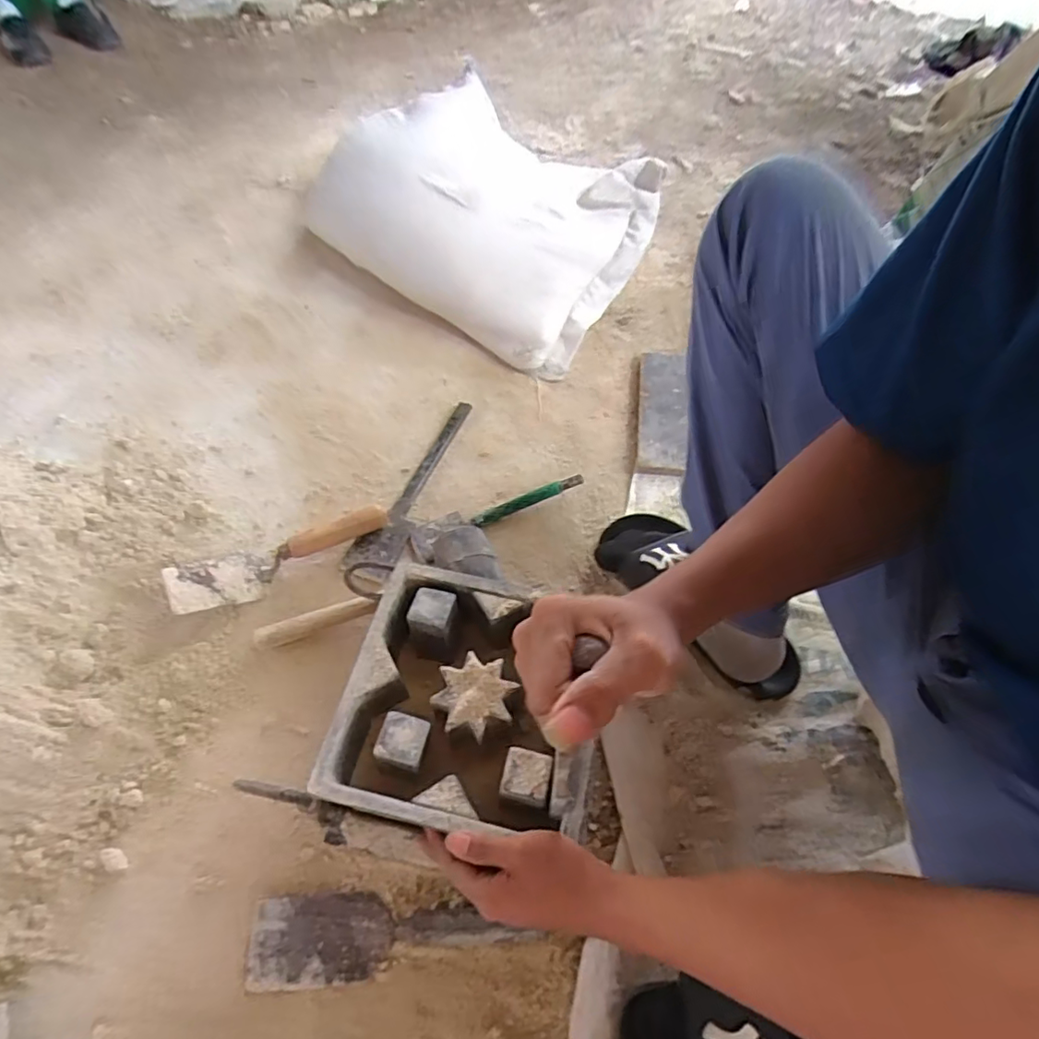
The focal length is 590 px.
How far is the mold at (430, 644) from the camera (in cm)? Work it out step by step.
Opposite edges: (332, 717), (591, 776)
Real span ≈ 25.6 cm
Span in pixels = √((591 - 332)² + (776 - 717)²) = 266 px
Distance from the camera = focal length · real span / span in pixels = 590 · 25.6 / 266 = 56.8 cm
